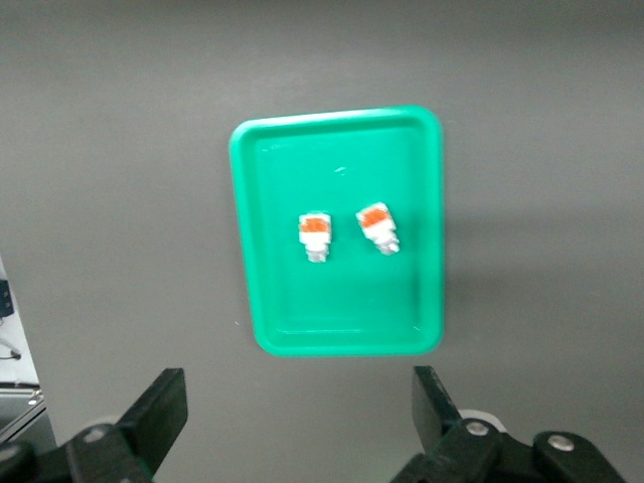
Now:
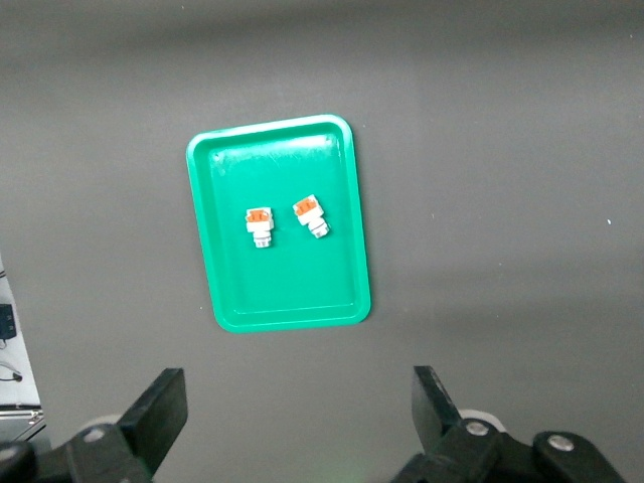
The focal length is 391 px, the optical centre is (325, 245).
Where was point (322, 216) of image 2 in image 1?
[393, 230]
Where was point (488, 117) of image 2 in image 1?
[609, 119]
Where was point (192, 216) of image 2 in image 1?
[232, 219]
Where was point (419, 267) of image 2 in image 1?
[499, 292]
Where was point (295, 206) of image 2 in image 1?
[360, 215]
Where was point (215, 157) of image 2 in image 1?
[264, 149]
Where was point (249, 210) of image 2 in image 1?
[303, 217]
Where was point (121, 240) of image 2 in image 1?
[144, 242]
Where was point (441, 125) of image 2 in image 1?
[548, 126]
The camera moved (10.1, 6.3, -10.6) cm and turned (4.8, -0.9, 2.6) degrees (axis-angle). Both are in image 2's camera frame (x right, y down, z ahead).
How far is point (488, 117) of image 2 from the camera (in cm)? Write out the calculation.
Same point in image 1: (609, 119)
Lens distortion: small
With the camera's turn undone = (609, 119) rotated by (-4.8, 0.9, -2.6) degrees = (606, 140)
Disparity in x = 606 - 488 = 118 px
Pixels from centre = 606 - 325 = 281 px
Depth = (focal length × move right - pixels from centre × move ahead) / disparity = (391 × 10.1 - 281 × (-10.6)) / 118 = (3949.1 - (-2978.6)) / 118 = 6927.7 / 118 = 58.7 cm
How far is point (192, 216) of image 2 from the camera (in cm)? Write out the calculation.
Same point in image 1: (232, 219)
Lens distortion: small
With the camera's turn undone = (232, 219) rotated by (-4.8, 0.9, -2.6) degrees = (238, 256)
Disparity in x = 238 - 192 = 46 px
Pixels from centre = 238 - 325 = -87 px
Depth = (focal length × move right - pixels from centre × move ahead) / disparity = (391 × 10.1 - (-87) × (-10.6)) / 46 = (3949.1 - 922.2) / 46 = 3026.9 / 46 = 65.8 cm
